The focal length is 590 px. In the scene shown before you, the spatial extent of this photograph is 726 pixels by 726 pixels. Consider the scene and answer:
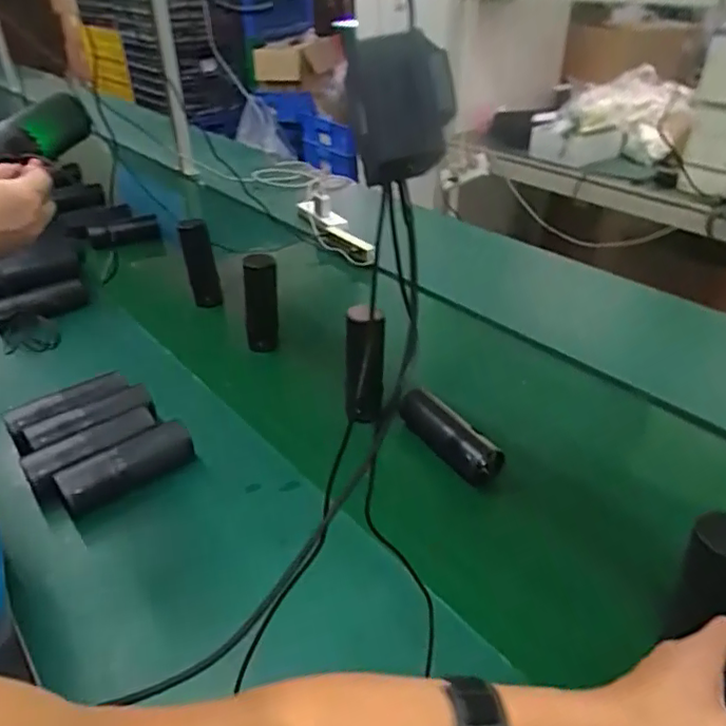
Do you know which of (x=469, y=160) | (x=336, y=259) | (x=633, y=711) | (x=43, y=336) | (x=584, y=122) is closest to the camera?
(x=633, y=711)

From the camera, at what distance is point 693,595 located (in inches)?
19.15

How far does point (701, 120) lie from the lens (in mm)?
1633

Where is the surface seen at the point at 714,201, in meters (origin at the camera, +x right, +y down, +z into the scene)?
(0.932, -0.429, 1.570)

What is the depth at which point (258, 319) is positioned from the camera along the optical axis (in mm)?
991

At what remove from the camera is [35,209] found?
527 millimetres

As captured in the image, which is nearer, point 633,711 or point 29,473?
point 633,711

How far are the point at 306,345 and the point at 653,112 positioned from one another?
4.502 feet

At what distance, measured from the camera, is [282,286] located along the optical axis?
5.091 feet

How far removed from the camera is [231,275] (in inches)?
53.12

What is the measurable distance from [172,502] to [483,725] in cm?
49.2

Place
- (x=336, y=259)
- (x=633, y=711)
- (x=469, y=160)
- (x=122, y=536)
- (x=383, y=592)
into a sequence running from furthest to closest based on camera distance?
(x=469, y=160) → (x=336, y=259) → (x=122, y=536) → (x=383, y=592) → (x=633, y=711)

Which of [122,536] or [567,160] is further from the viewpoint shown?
[567,160]

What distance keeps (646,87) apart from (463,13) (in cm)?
64.7

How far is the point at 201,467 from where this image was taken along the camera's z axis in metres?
0.79

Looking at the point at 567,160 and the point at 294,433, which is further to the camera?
the point at 567,160

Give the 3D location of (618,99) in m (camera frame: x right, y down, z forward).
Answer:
(0.806, -0.829, 1.866)

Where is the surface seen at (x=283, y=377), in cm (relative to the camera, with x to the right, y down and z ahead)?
(-20.8, 3.7, 154.4)

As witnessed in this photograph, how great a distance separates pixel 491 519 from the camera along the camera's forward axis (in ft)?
2.65

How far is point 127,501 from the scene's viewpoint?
0.72m

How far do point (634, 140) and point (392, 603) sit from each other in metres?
1.83

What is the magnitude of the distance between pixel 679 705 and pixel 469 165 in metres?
1.97

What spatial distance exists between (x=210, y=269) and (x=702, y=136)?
1.35 meters
